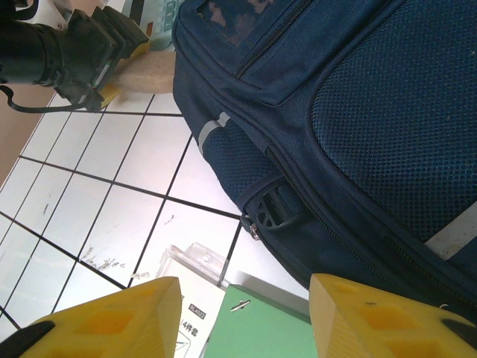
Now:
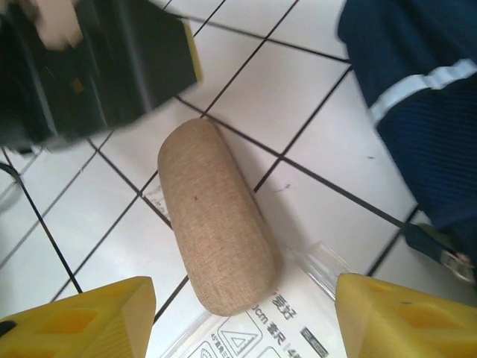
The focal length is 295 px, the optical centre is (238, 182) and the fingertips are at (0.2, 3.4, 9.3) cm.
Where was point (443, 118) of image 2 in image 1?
[228, 143]
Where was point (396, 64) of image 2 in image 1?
[199, 115]
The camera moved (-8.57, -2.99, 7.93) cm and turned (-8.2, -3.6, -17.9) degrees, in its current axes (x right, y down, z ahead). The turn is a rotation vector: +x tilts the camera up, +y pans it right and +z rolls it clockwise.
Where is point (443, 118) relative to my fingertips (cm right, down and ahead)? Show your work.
Match in image 1: (228, 143)
Lens distortion: small
Without the rotation = (228, 143) rotated by (8.2, 3.6, 17.9) degrees = (266, 101)
Parallax in x = 266 - 443 = -177 px
Pixels from centre = 266 - 238 = 28 px
Depth = (focal length * move right - pixels from centre * move ahead) / parallax = (295 * (-8.57) - 28 * 7.93) / (-177) = (-2528.15 - 222.04) / (-177) = -2750.19 / (-177) = 15.5 cm
Right of the camera = (x - centre x) * depth / focal length = (443 - 238) * 15.5 / 295 = 10.8 cm
Down from the camera = (y - centre y) * depth / focal length = (118 - 182) * 15.5 / 295 = -3.4 cm
Offset = (right, down, depth) - fingertips = (10.8, -3.4, 15.5) - (0.2, 3.4, 9.3) = (10.6, -6.8, 6.2) cm
Is that point where the fingertips would close? no
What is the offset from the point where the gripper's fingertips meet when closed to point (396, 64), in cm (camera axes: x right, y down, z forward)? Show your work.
Match in image 1: (199, 115)
Lens distortion: small
Without the rotation = (199, 115) rotated by (8.2, 3.6, 17.9) degrees = (246, 63)
Parallax in x = 246 - 396 = -150 px
Pixels from centre = 246 - 238 = 8 px
Depth = (focal length * move right - pixels from centre * move ahead) / parallax = (295 * (-8.57) - 8 * 7.93) / (-150) = (-2528.15 - 63.44) / (-150) = -2591.59 / (-150) = 17.3 cm
Right of the camera ~ 9.4 cm
Down from the camera ~ -7.0 cm
Offset = (right, down, depth) - fingertips = (9.4, -7.0, 17.3) - (0.2, 3.4, 9.3) = (9.2, -10.4, 8.0) cm
Is that point where the fingertips would close? no
